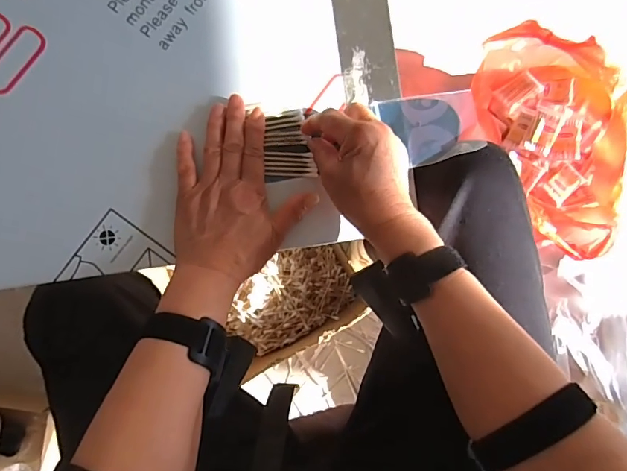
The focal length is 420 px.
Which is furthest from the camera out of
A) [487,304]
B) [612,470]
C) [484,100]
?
[484,100]

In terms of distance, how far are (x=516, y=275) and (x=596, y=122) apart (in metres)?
0.613

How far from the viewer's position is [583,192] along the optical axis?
79.0cm

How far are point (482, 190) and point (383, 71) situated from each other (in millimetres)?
148

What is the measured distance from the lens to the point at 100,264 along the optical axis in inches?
15.24

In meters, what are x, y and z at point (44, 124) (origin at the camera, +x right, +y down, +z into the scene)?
(-0.248, -0.102, 0.388)

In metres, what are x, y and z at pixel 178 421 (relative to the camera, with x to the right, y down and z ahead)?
(-0.089, 0.123, 0.278)

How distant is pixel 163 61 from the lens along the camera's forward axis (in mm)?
395

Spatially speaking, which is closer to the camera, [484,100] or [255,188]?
[255,188]

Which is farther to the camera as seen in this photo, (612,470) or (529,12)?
(529,12)

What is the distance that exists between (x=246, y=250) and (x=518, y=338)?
218 mm

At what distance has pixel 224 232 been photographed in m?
0.360

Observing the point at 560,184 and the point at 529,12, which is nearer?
the point at 560,184

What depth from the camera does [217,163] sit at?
0.379 meters

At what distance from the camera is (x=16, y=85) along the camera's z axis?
1.259 ft

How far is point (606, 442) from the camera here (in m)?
0.240

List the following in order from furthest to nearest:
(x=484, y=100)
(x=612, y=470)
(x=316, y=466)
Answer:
(x=484, y=100) → (x=316, y=466) → (x=612, y=470)

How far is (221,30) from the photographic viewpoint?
401mm

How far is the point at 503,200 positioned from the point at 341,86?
0.604 ft

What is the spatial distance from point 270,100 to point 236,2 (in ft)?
0.324

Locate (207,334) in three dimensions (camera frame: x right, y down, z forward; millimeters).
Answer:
(-79, 74, 315)

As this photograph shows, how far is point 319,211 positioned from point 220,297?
0.393 ft

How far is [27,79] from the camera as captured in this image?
0.385 meters
